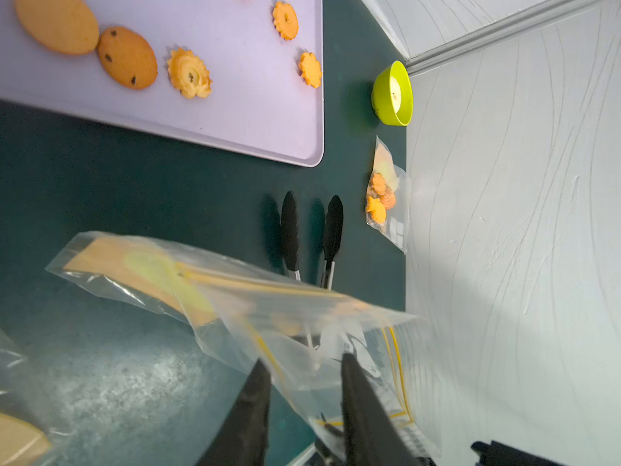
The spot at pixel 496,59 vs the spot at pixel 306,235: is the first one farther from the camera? Yes
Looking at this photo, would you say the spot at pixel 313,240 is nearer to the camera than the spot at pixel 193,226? No
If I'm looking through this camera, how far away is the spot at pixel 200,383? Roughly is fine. Approximately 26cm
